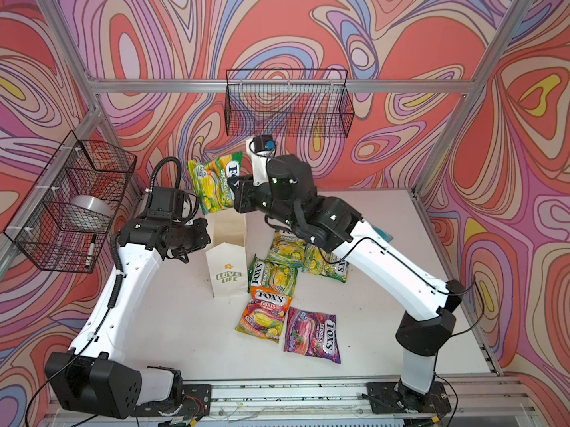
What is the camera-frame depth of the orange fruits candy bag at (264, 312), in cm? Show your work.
Edge pixels: (257, 335), (271, 290)
Real size ≈ 13.4 cm
Apparent size = sqrt((271 - 257)^2 + (335 - 290)^2) = 47 px
Focal length ≈ 290 px
Distance = focal length * real size / apparent size = 290 * 13.4 / 47 = 82.7 cm
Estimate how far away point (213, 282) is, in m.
0.85
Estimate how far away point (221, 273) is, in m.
0.83
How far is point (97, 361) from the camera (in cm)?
38.7
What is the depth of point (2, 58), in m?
0.63
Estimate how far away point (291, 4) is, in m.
0.79
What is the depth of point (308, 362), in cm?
80.9
